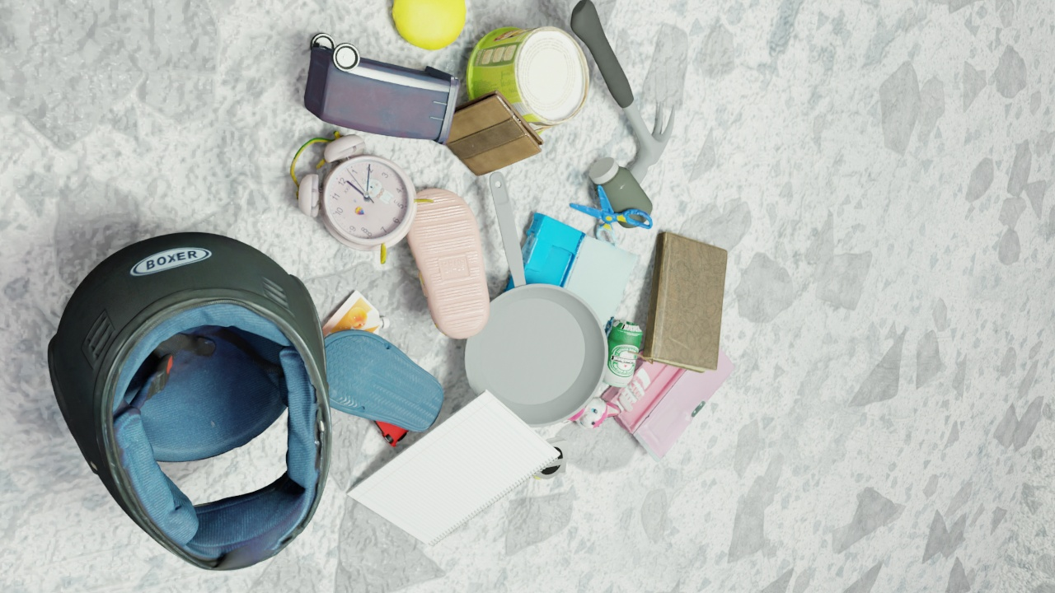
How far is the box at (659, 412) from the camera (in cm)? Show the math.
Opposite edges: (636, 440), (723, 352)
Real size parallel to the image plane ≈ 21.4 cm
Apparent size = √((723 - 636)² + (440 - 352)²) = 124 px
Focal length ≈ 760 px
Distance from the camera = focal length · real size / apparent size = 760 · 21.4 / 124 = 131.2 cm
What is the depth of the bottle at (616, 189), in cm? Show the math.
Opposite edges: (604, 156), (649, 215)
Real size parallel to the image plane ≈ 11.0 cm
Apparent size = √((649 - 604)² + (215 - 156)²) = 74 px
Distance from the camera = focal length · real size / apparent size = 760 · 11.0 / 74 = 113.0 cm
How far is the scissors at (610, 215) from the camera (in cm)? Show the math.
Opposite edges: (569, 204), (653, 223)
Real size parallel to the image plane ≈ 12.7 cm
Apparent size = √((653 - 569)² + (223 - 204)²) = 86 px
Distance from the camera = focal length · real size / apparent size = 760 · 12.7 / 86 = 112.2 cm
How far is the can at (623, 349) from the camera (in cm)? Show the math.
Opposite edges: (627, 321), (617, 387)
Real size parallel to the image plane ≈ 10.7 cm
Apparent size = √((627 - 617)² + (387 - 321)²) = 67 px
Distance from the camera = focal length · real size / apparent size = 760 · 10.7 / 67 = 121.4 cm
